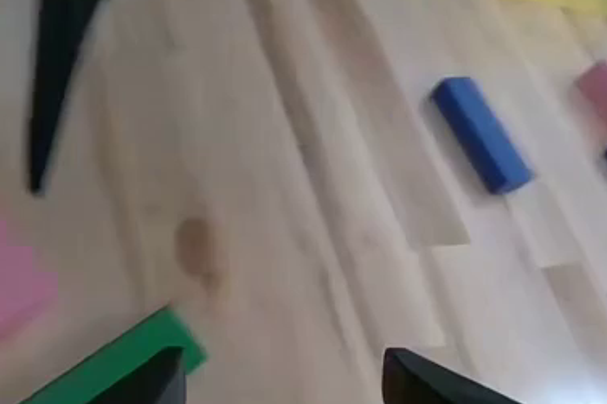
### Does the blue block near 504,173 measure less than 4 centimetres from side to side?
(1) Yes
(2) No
(1)

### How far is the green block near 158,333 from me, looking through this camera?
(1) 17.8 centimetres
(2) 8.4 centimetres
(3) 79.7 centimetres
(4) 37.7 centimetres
(1)

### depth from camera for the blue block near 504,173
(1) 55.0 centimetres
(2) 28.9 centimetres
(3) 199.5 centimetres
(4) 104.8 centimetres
(2)

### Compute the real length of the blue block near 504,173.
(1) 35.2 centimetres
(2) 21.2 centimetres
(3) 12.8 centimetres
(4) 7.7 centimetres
(4)

